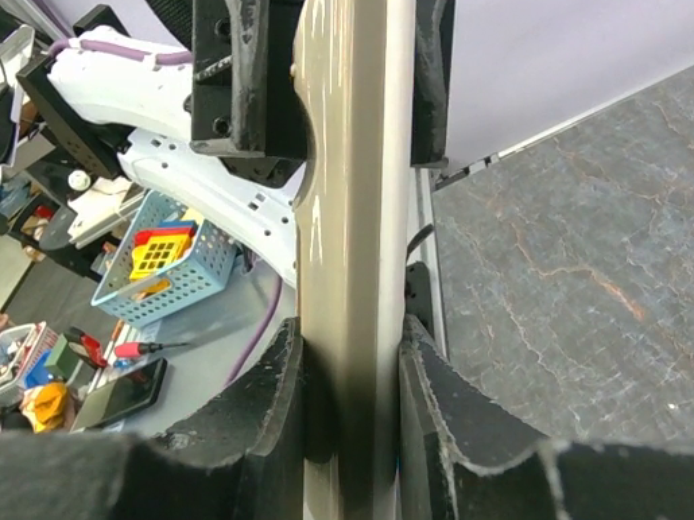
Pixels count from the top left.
**Depth of pixel <691, 257> from the viewer? Roughly is fine. Reply in plain English.**
I'd estimate 460 mm.

**Depth of pixel <347, 423> from the viewer? Roughly is fine. Reply in plain English.**
I'd estimate 121 mm.

**Depth of pixel <43, 92> from the viewer? Roughly is fine. Reply in plain English.**
I'd estimate 454 mm.

**Depth of pixel <508, 96> from the viewer? Roughly is fine. Reply in plain English.**
I'd estimate 726 mm.

**Depth of pixel <182, 38> from the viewer? Roughly is fine. Reply in plain English.**
I'd estimate 314 mm.

**Depth of pixel <310, 186> from the viewer? Roughly is fine. Reply in plain English.**
I'd estimate 120 mm.

**what depth is pixel <200, 115> at
Roughly is fine. Reply in plain English.**
It's about 186 mm away.

